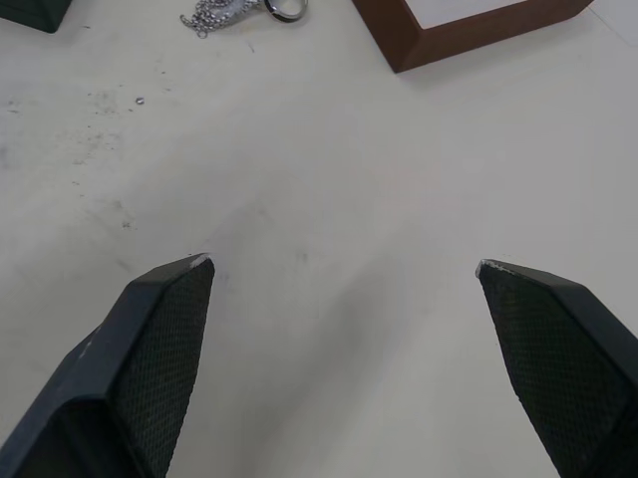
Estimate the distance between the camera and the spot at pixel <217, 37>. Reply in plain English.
The depth of the spot at pixel <217, 37> is 17.5 centimeters.
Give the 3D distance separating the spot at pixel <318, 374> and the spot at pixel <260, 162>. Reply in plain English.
Measured in 3D, the distance from the spot at pixel <318, 374> to the spot at pixel <260, 162> is 8.9 centimeters.
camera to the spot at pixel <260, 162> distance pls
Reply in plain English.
The spot at pixel <260, 162> is at a depth of 16.5 centimeters.
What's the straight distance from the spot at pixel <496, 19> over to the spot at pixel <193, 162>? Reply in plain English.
Taking depth into account, the spot at pixel <496, 19> and the spot at pixel <193, 162> are 17.3 centimeters apart.
